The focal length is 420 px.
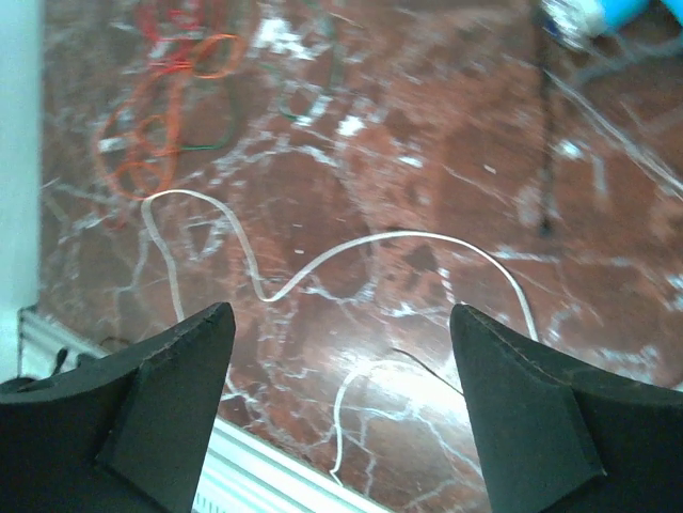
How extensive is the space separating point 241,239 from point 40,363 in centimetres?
52.9

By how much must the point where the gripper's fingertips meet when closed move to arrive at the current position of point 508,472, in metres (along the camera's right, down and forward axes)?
(0.043, 0.031, -0.054)

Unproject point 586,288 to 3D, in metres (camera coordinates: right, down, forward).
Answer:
(0.158, 0.018, 0.272)

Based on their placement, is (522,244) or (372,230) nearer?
(522,244)

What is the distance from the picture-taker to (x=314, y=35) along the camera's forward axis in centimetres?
36.9

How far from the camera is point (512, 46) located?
0.935ft

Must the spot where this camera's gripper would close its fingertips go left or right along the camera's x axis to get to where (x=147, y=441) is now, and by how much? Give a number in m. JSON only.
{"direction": "left", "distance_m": 0.034}

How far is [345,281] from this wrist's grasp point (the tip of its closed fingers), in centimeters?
22.2

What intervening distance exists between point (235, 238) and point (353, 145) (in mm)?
165

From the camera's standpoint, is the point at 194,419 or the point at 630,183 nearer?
the point at 194,419

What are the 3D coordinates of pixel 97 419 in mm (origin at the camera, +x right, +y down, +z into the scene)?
(-40, 26, 67)

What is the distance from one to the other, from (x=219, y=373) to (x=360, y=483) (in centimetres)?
30.4

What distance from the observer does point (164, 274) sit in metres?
0.506

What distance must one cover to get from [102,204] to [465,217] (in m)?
0.495

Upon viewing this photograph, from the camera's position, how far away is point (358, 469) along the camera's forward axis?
0.377 m

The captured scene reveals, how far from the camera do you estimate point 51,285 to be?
0.667 m

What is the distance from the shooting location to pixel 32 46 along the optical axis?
666mm

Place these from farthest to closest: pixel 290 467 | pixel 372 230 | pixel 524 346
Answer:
pixel 290 467 → pixel 372 230 → pixel 524 346

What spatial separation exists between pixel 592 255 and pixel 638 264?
0.025 meters

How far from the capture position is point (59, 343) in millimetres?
660

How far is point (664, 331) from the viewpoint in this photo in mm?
252

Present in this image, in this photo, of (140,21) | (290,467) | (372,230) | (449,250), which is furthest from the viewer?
(140,21)

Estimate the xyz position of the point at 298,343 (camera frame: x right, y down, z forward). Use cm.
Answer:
(-4.4, 8.1, 40.4)

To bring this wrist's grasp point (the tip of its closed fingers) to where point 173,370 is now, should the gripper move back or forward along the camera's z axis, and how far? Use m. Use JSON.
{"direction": "back", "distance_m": 0.054}

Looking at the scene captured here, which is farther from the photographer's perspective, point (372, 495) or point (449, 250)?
point (372, 495)

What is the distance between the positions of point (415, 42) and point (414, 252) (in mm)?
163

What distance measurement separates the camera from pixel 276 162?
1.320 feet
